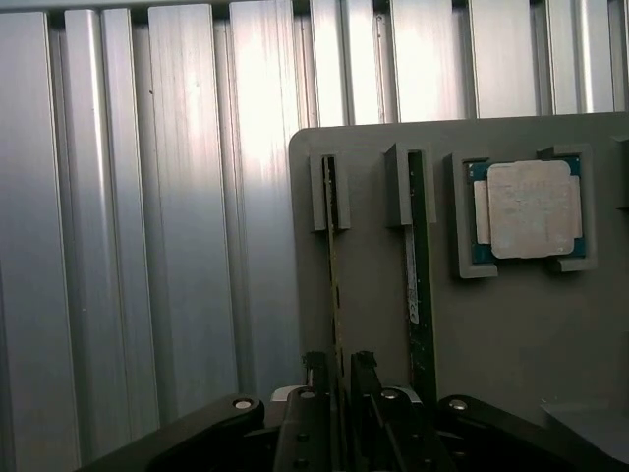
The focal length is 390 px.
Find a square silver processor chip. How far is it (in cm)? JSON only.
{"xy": [532, 199], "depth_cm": 17.1}
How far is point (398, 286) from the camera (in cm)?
18.3
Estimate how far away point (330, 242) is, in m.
0.160
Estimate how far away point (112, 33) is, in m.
0.188
